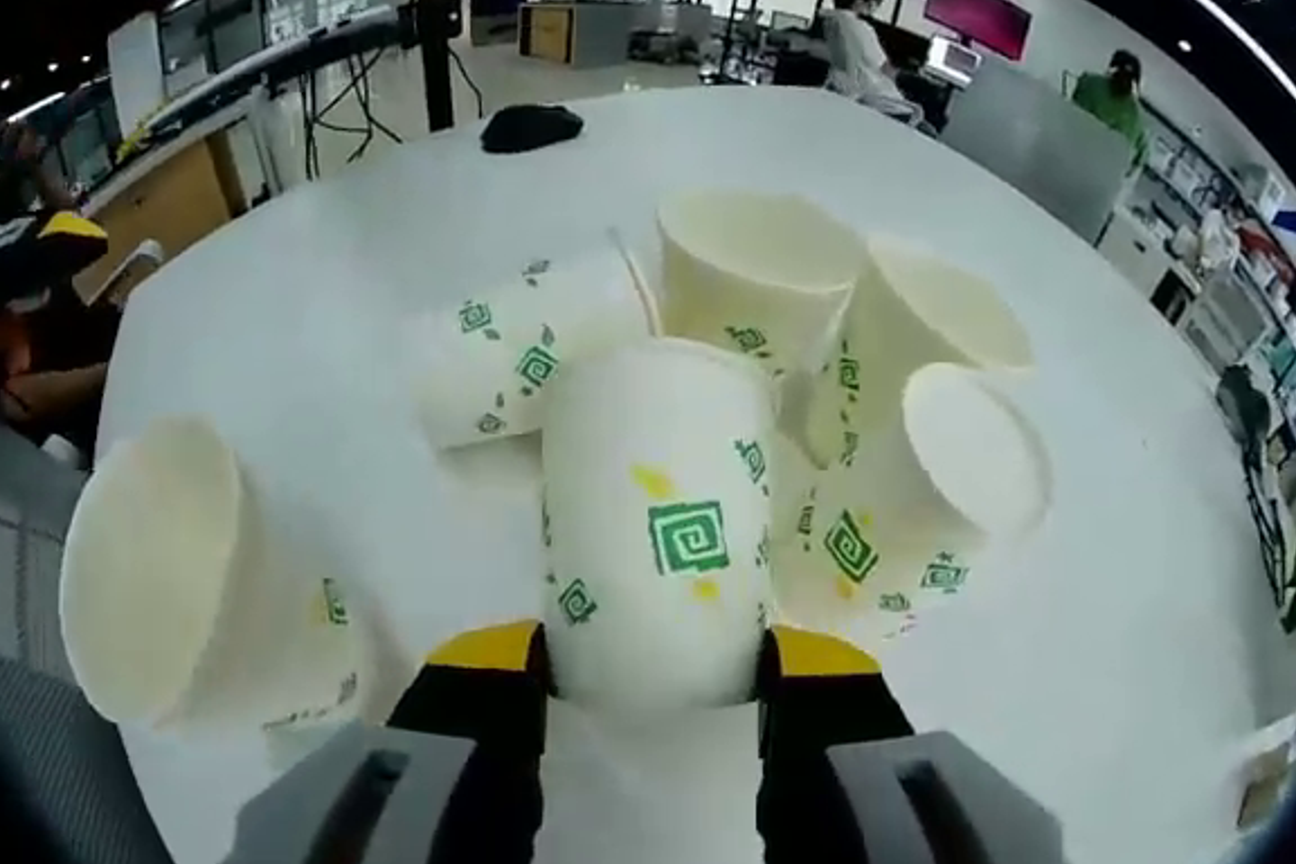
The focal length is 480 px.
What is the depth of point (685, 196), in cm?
15.5
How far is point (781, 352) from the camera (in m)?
0.146
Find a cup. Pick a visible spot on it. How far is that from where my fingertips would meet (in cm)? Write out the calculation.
Where the fingertips would meet: pixel (689, 598), depth ~ 12.8 cm
Cup: pixel (655, 424), depth ~ 10.2 cm
Forward = object depth - fingertip depth = 10.2 - 12.8 = -2.6 cm
Right of the fingertips ~ -1.0 cm
Down from the fingertips ~ -5.1 cm
Straight-line distance = sqrt(forward**2 + right**2 + down**2) = sqrt((-2.6)**2 + (-1.0)**2 + (-5.1)**2) = 5.8 cm
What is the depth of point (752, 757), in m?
0.116
